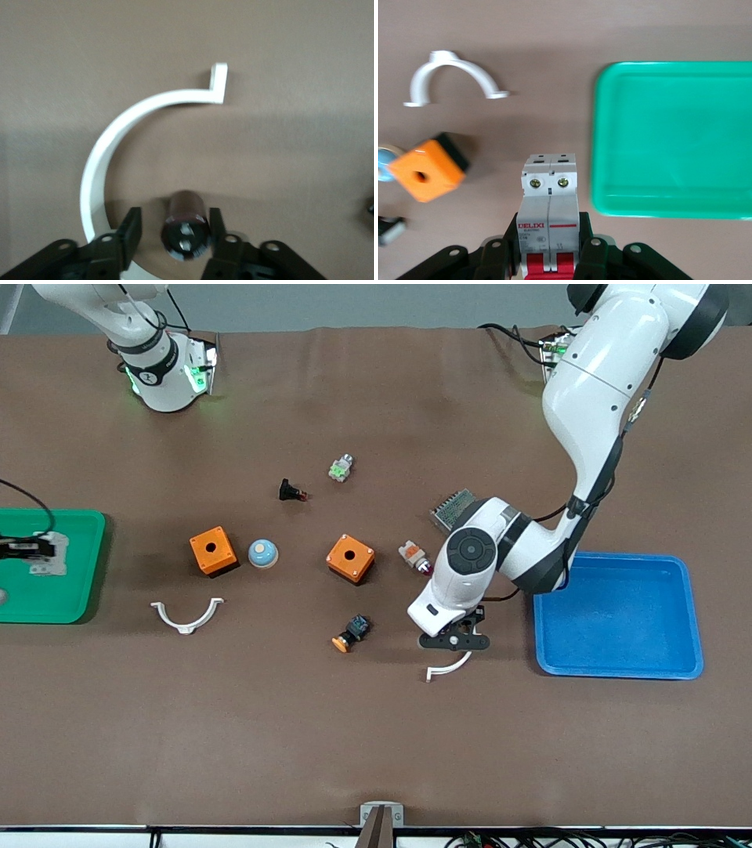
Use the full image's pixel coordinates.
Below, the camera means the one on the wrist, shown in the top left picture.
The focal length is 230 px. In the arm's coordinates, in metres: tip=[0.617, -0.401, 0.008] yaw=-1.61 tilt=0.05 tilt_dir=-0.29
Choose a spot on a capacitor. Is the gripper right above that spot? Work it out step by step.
Capacitor: pixel (185, 224)
Going straight down, the gripper lands at: (174, 227)
Gap right in the image ≈ 0.008 m
Gap up in the image ≈ 0.016 m
Image right, in the arm's axes = (cos(yaw), sin(yaw)) = (cos(-1.61), sin(-1.61)) = (-0.039, -0.999)
Image up, in the arm's axes = (-sin(yaw), cos(yaw)) = (0.999, -0.039)
Move = gap right × image right + gap up × image up = 0.008 × (-0.039, -0.999) + 0.016 × (0.999, -0.039) = (0.016, -0.009) m
Goal = tip + move = (0.617, -0.401) + (0.016, -0.009) = (0.633, -0.410) m
Distance to move = √(0.016² + (-0.009)²) = 0.018 m
Lined up (within 0.02 m)? 0.018 < 0.02, so yes
